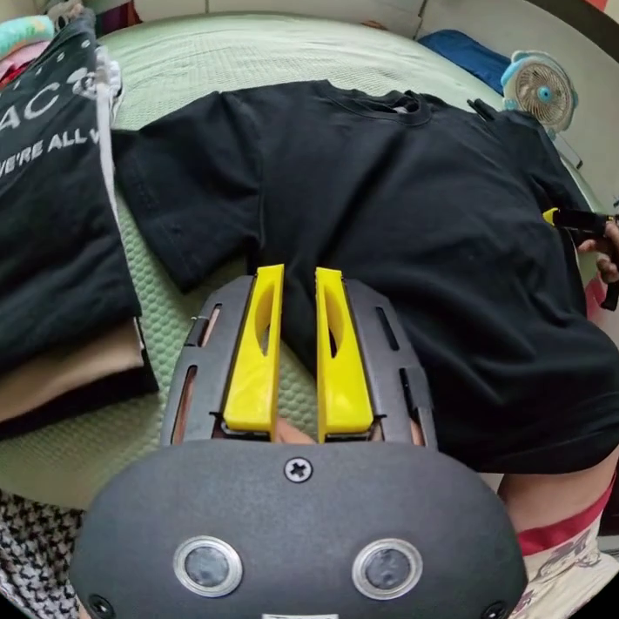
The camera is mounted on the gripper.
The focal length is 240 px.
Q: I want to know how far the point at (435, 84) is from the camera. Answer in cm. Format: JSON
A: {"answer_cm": 43.4}
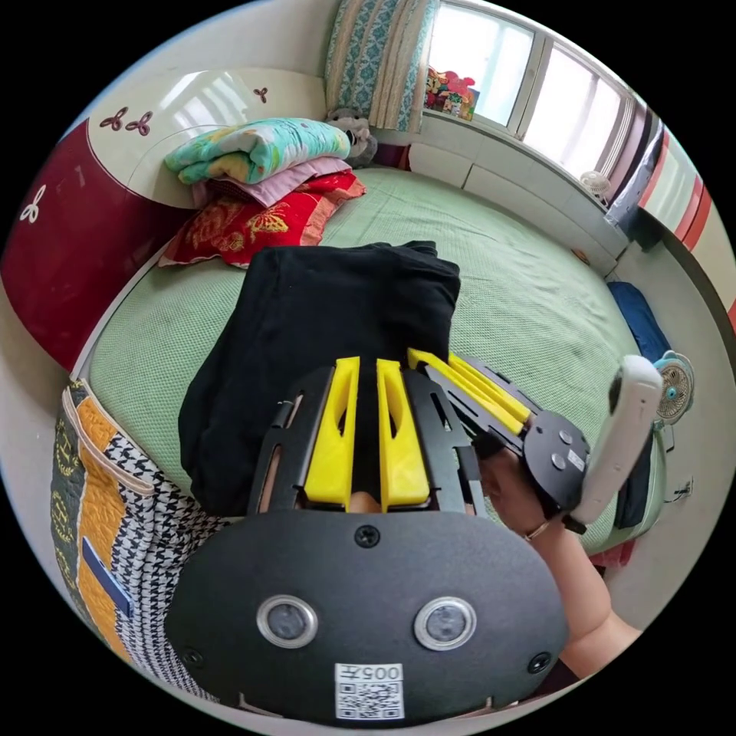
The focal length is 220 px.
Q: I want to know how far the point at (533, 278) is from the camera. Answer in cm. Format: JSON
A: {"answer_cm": 71.3}
